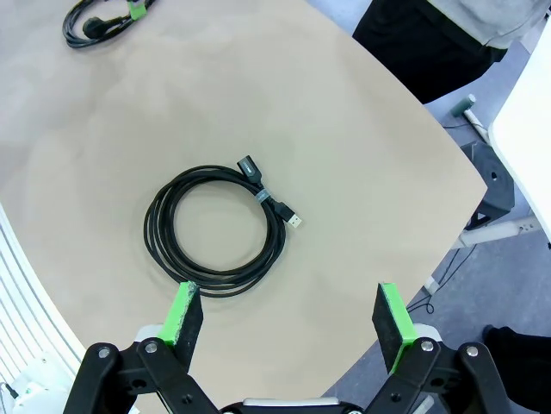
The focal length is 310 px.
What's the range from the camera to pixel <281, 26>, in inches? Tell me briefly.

Measured from the camera, pixel <281, 26> is 17 in away.

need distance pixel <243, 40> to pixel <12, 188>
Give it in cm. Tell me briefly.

The distance from pixel <243, 40> to pixel <12, 188> is 41 cm.

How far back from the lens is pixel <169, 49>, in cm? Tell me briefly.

The distance between the lens and pixel <169, 49> is 41 cm.

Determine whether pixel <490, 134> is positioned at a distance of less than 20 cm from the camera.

no

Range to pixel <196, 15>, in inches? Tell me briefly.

The estimated depth of pixel <196, 15> from the camera is 17 in.

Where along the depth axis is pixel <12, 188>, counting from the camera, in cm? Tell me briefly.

Pixel <12, 188> sits 34 cm from the camera.

